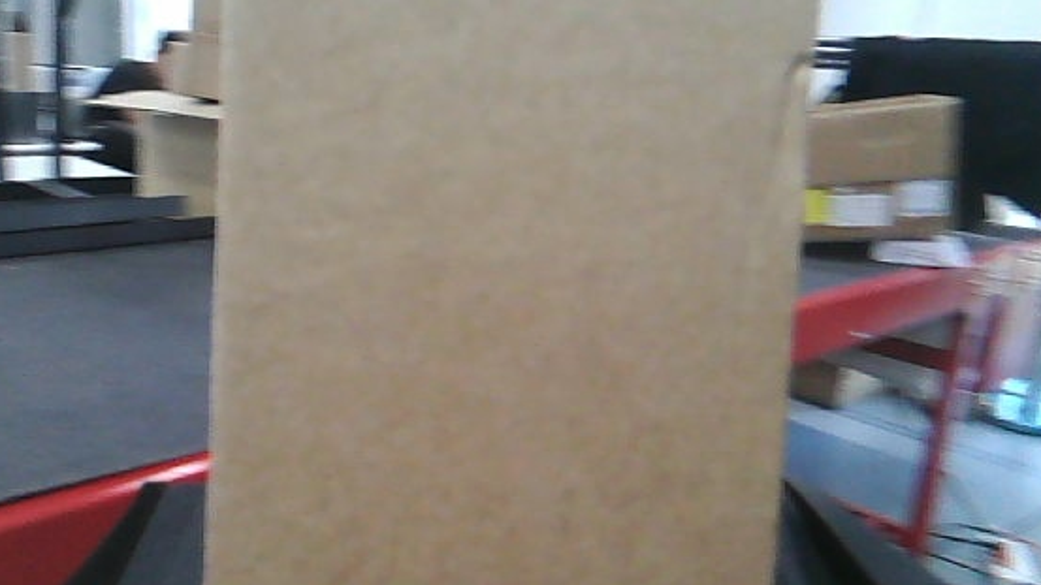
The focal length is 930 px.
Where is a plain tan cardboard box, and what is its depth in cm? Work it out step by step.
Pixel: (507, 318)
Edge pixels: (216, 303), (790, 326)
Apparent span = sqrt((790 - 216)**2 + (326 - 303)**2) = 574 px
True span ~ 4.8 cm
Depth = focal length * true span / apparent span = 930 * 4.8 / 574 = 7.8 cm
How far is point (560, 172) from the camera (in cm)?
7.2
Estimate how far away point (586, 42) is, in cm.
7.1
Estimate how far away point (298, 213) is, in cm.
7.3
